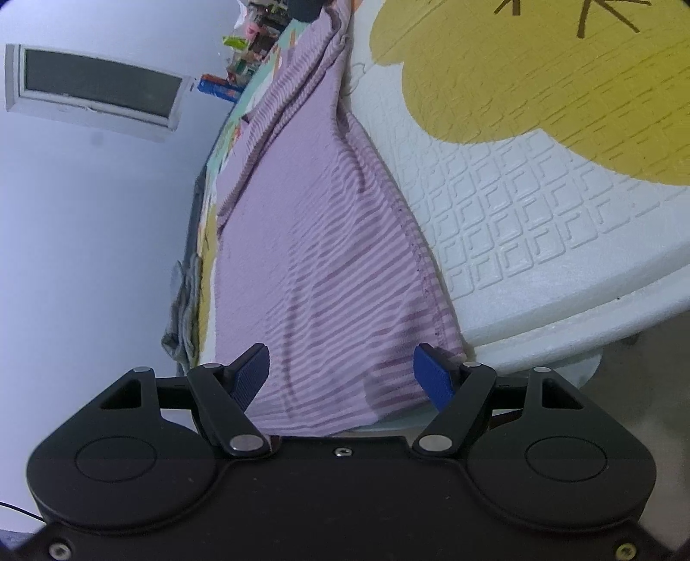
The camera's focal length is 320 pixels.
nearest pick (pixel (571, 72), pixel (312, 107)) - Pixel (571, 72)
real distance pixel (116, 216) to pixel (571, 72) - 2247 mm
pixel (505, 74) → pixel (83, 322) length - 2023 mm
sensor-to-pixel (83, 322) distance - 1359 mm
